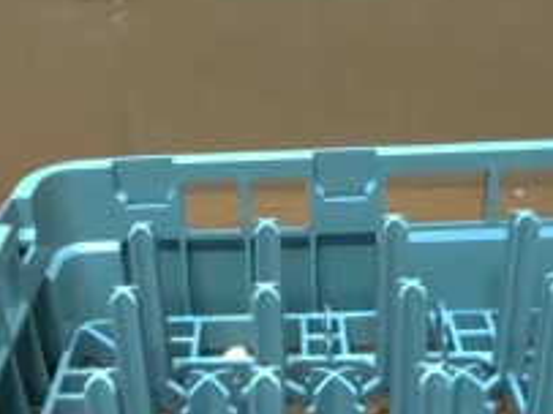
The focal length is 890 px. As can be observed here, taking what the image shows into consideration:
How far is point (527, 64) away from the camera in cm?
60.5

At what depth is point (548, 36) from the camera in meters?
0.597

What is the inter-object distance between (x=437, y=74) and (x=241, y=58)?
0.436ft

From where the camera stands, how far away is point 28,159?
641mm

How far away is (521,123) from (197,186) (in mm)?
287

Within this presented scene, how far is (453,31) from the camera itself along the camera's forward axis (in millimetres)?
597

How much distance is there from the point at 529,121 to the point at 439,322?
23.3 centimetres

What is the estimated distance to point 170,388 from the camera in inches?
16.01

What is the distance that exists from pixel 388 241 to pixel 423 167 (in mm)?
58

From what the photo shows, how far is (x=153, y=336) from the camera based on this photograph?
40.0 centimetres

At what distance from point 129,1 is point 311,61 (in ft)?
0.425

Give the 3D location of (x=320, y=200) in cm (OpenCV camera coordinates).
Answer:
(2.0, -0.3, 42.9)

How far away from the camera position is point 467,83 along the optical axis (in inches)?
24.06

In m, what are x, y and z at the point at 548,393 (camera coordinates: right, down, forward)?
(0.106, 0.073, 0.353)

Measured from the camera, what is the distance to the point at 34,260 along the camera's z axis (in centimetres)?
40.0

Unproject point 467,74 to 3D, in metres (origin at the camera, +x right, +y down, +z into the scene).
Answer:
(0.127, -0.089, 0.608)

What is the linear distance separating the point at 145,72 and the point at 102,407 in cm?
36.6

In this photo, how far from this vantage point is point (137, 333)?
0.333 m
